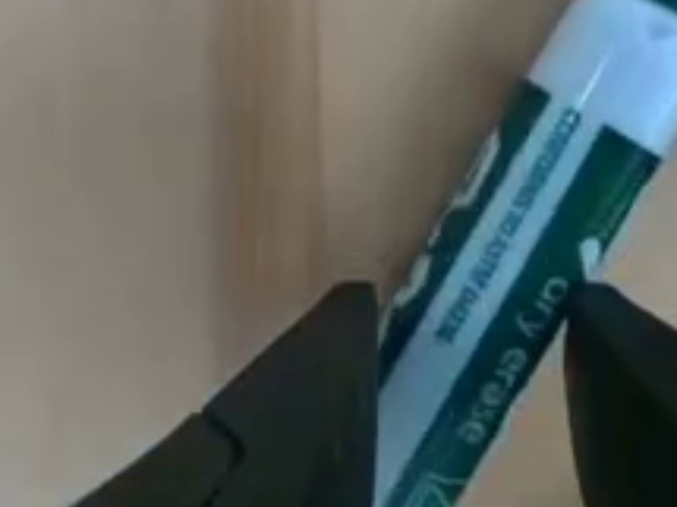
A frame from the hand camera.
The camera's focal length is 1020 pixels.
sensor-to-green marker @ (584, 262) distance: 4.1 inches
